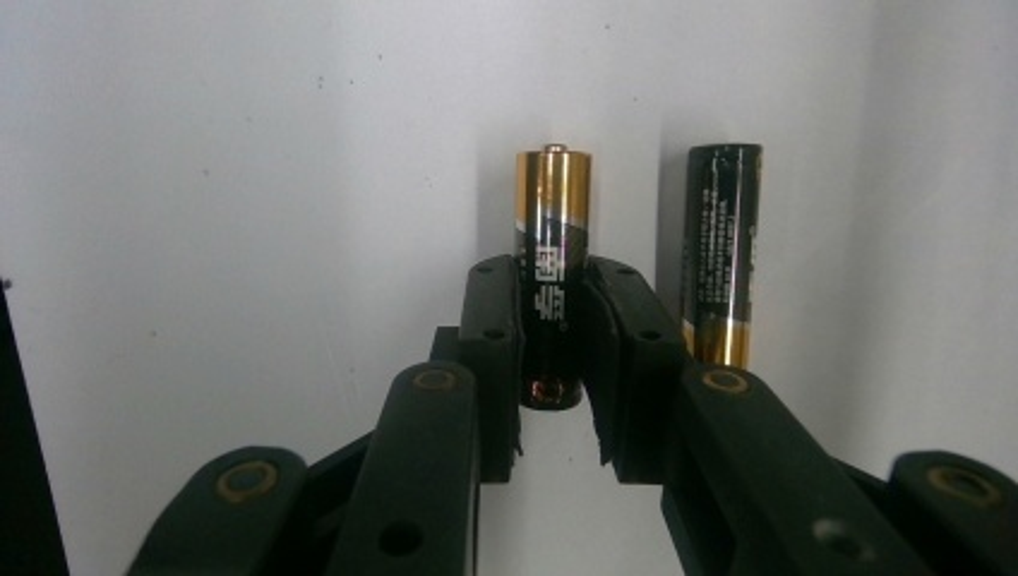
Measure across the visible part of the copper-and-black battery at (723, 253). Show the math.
Real size ≈ 1.3 cm
Endpoints: (685, 251), (752, 256)
Size in pixels = √((752 − 685)² + (256 − 251)²) = 67 px
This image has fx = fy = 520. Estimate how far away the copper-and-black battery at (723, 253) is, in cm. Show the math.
Depth = focal length × real size ÷ size in pixels = 520 × 1.3 ÷ 67 = 10.1 cm
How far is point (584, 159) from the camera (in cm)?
8.6
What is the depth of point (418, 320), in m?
0.117
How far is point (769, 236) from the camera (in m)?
0.119
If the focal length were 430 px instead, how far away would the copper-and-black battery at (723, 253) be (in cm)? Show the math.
Depth = focal length × real size ÷ size in pixels = 430 × 1.3 ÷ 67 = 8.3 cm
